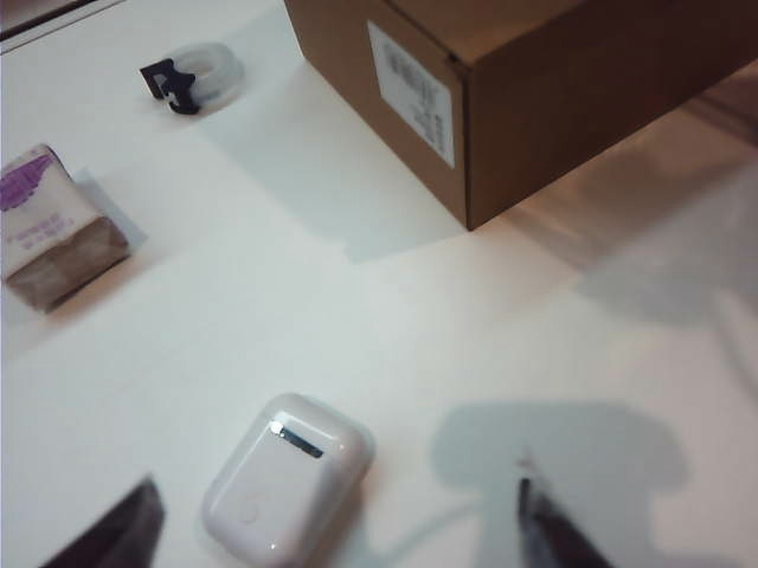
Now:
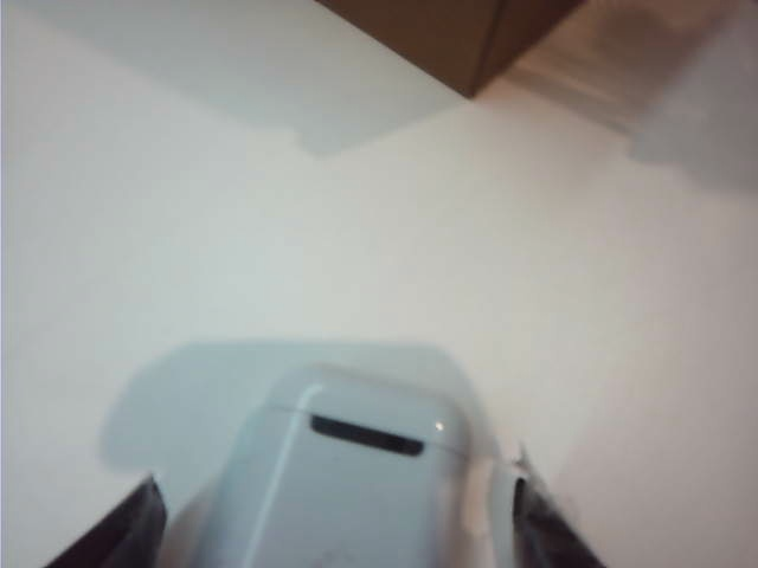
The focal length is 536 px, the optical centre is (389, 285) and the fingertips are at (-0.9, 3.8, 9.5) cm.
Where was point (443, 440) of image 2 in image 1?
[338, 455]
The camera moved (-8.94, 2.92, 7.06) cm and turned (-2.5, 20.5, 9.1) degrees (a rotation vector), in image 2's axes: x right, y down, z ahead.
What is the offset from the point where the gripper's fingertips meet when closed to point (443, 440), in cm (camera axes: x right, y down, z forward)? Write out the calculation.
In image 1: (338, 455)
Lens distortion: small
With the camera's turn undone = (338, 455) rotated by (2.5, -20.5, -9.1) degrees = (161, 467)
Disparity in x = 161 - 443 = -282 px
Pixels from centre = 161 - 389 = -228 px
Depth = (focal length · move right - pixels from centre · move ahead) / disparity = (536 · (-8.94) - (-228) · 7.06) / (-282) = (-4791.84 - (-1609.68)) / (-282) = -3182.16 / (-282) = 11.3 cm
Right of the camera = (x - centre x) · depth / focal length = (443 - 389) · 11.3 / 536 = 1.1 cm
Down from the camera = (y - centre y) · depth / focal length = (440 - 285) · 11.3 / 536 = 3.3 cm
From the fingertips = (right, down, depth) - fingertips = (1.1, 3.3, 11.3) - (-0.9, 3.8, 9.5) = (2.0, -0.5, 1.8) cm
Is that point where the fingertips would close? no
